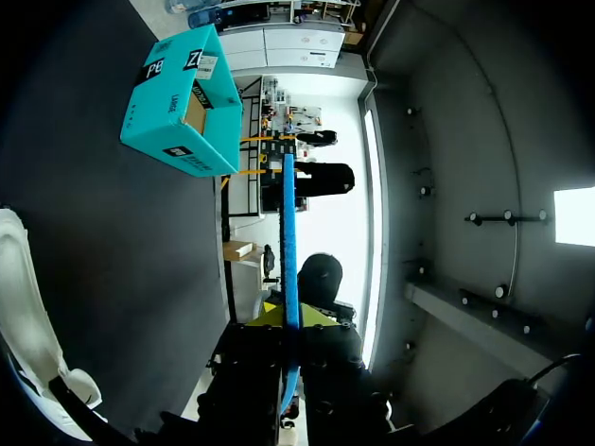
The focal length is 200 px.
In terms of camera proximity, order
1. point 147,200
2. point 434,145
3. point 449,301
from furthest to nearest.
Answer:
1. point 434,145
2. point 449,301
3. point 147,200

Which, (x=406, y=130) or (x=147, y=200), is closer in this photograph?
(x=147, y=200)

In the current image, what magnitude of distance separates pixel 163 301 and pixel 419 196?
3.480 m

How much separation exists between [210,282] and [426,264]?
10.738 ft

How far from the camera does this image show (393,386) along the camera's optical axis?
2.864 metres

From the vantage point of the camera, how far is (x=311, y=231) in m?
3.190

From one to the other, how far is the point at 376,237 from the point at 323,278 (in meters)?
2.909

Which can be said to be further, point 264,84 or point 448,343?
point 264,84

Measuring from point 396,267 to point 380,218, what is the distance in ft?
2.831

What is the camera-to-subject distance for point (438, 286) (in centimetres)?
233.8

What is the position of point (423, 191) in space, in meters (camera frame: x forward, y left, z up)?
(2.697, -1.994, 0.516)

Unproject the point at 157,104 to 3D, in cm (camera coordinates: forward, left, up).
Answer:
(23.8, 24.2, 21.0)

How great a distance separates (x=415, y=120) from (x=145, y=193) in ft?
12.760

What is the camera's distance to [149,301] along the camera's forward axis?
331 millimetres

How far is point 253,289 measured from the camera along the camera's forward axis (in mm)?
3119

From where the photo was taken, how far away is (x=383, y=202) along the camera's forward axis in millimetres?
2891

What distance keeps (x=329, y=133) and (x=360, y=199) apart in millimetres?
1279

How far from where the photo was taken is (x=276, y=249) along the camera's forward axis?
3.167 meters

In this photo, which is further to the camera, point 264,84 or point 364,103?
point 364,103

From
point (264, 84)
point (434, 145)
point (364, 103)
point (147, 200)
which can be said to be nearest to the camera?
point (147, 200)

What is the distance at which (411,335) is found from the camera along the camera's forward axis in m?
2.862

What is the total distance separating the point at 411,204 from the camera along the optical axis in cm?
290.6

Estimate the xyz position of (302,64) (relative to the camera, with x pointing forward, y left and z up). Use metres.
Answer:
(2.481, -0.085, 2.563)
